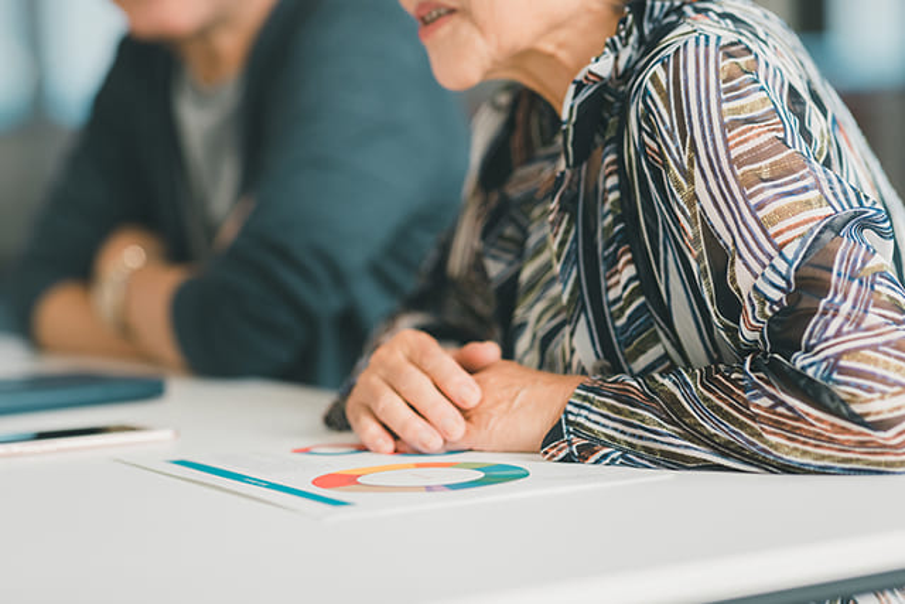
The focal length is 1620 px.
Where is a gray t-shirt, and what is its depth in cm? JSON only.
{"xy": [209, 143], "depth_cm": 196.5}
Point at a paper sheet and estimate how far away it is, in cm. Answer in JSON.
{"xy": [383, 478], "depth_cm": 98.0}
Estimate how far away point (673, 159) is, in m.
1.023
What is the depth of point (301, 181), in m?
1.681
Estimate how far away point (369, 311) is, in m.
1.760
